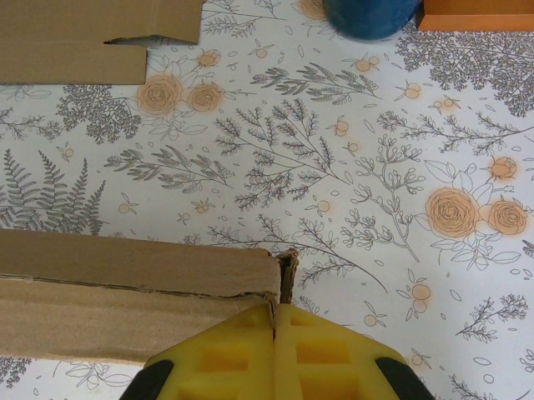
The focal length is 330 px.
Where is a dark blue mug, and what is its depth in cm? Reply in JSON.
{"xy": [368, 20], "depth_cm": 25.9}
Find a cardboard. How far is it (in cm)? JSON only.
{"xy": [54, 41], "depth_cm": 29.6}
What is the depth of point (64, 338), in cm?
10.1
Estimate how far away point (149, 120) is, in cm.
28.0
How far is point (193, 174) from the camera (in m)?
0.266
